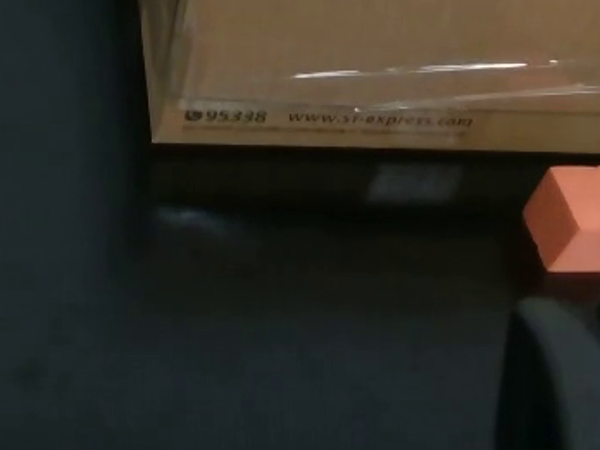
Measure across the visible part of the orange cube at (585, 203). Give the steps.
Real size ≈ 5.2 cm
Edges: (585, 166), (585, 273)
Size in the image = 273 - 166 = 107 px
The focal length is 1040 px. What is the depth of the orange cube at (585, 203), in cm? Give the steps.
Depth = focal length · real size / size in the image = 1040 · 5.2 / 107 = 50.5 cm
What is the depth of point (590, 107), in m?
0.518
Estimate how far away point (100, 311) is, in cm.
44.9
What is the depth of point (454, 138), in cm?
53.2
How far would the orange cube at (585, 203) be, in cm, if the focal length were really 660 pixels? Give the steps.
Depth = focal length · real size / size in the image = 660 · 5.2 / 107 = 32.1 cm
